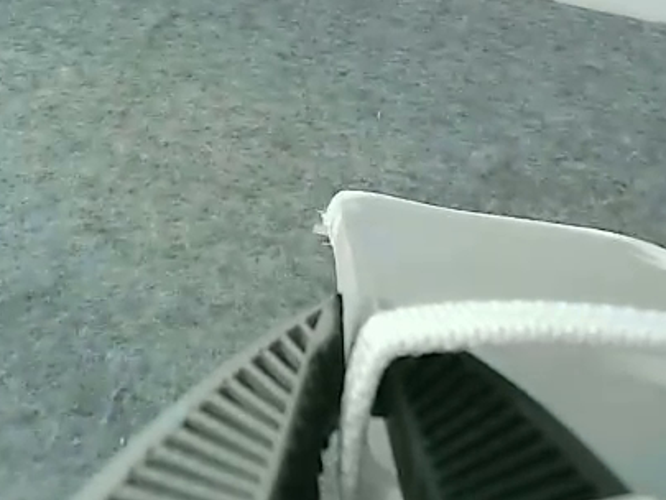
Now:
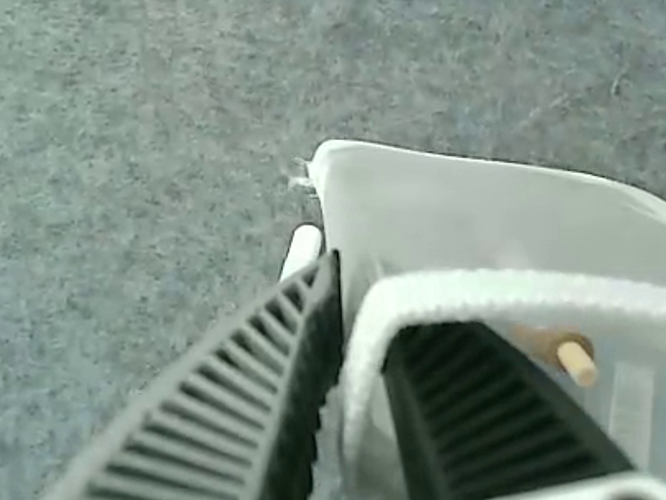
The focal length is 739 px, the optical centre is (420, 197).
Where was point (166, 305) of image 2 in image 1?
hidden
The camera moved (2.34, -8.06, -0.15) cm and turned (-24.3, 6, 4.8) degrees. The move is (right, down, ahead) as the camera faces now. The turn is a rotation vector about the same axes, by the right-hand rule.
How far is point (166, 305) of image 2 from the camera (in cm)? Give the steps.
In image 1: hidden, so can't triangulate
Depth by eye ≈ 26.5 cm
